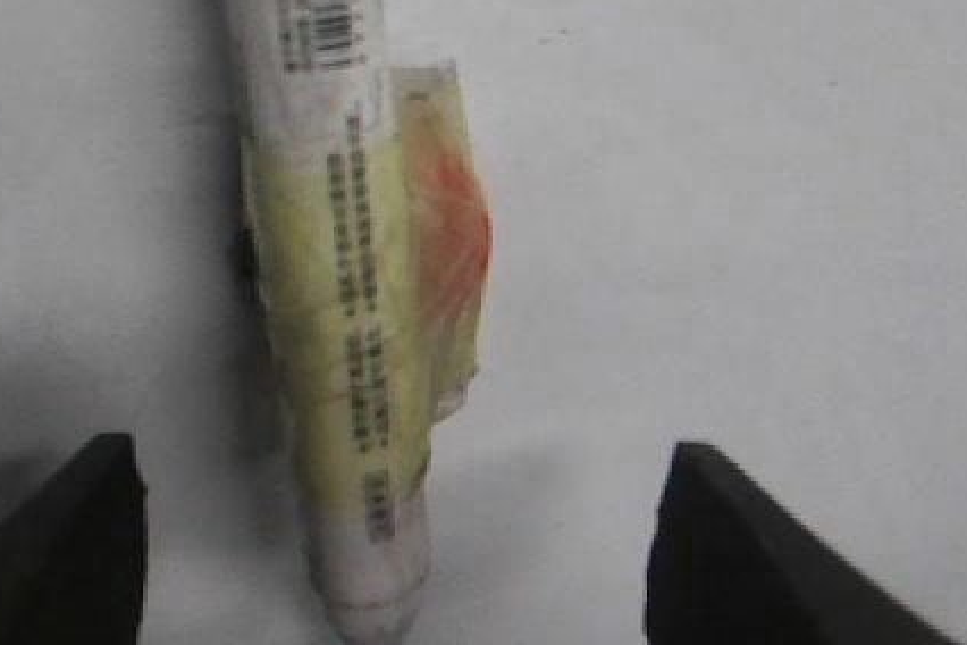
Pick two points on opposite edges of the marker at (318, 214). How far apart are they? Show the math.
Actual span ≈ 1.6 cm
Edge pixels: (253, 223), (408, 204)
Span in pixels = √((408 − 253)² + (223 − 204)²) = 156 px
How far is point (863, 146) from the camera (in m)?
0.156
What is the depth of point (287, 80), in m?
0.108
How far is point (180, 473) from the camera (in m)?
0.157
